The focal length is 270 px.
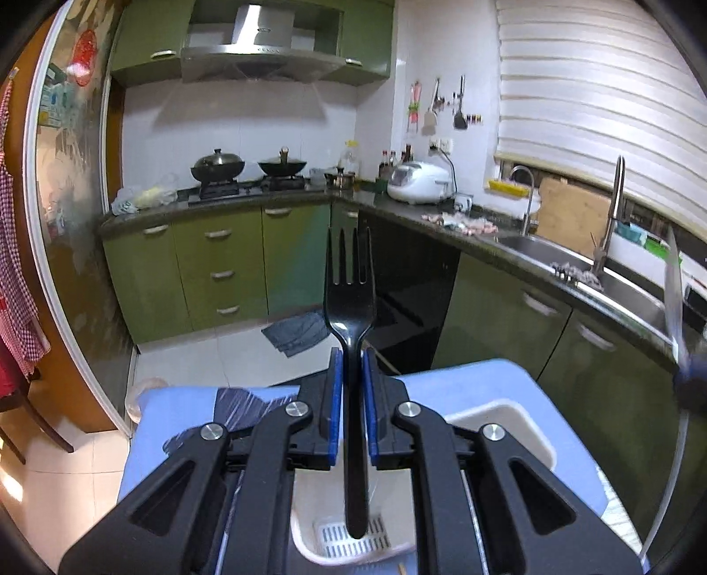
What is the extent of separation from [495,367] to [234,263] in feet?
4.27

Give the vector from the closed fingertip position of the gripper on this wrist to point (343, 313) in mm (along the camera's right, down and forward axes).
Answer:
(-3, -24, -4)

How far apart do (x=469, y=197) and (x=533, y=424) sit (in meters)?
1.31

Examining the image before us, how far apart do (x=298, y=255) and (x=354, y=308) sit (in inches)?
56.74

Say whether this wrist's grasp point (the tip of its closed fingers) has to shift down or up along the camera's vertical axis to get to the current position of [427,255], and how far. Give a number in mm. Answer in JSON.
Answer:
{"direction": "up", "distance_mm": 159}

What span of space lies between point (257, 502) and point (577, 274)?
80.4cm

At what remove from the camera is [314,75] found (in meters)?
1.35

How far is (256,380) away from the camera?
4.077 ft

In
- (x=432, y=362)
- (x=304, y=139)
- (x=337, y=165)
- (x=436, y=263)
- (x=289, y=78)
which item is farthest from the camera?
(x=337, y=165)

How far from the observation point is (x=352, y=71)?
1353mm

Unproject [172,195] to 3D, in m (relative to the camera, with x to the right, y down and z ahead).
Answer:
(-1.005, -0.535, 1.225)

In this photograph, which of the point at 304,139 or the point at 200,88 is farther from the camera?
the point at 304,139

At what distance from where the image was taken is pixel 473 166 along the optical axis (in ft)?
4.06

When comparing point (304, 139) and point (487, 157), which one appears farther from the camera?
point (304, 139)

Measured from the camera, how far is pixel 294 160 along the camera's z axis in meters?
1.44

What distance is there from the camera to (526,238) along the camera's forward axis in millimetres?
918

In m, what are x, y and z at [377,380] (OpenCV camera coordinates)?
(0.009, 0.032, 0.092)

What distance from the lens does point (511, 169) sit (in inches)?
44.63

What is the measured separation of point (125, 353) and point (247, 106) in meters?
1.68

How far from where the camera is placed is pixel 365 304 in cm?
12.8

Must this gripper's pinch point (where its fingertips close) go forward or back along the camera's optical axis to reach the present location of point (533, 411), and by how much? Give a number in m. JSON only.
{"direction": "forward", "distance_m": 0.172}

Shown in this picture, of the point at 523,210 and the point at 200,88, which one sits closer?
the point at 523,210

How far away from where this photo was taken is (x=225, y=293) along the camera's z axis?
4.549 feet

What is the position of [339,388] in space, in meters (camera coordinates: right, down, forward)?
(-0.004, 0.033, 0.088)

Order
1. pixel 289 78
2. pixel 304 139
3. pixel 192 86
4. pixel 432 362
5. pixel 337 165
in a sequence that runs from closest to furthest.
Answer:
1. pixel 432 362
2. pixel 192 86
3. pixel 289 78
4. pixel 304 139
5. pixel 337 165

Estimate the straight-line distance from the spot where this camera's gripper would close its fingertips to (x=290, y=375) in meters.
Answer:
1.27

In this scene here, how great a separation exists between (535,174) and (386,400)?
143.4cm
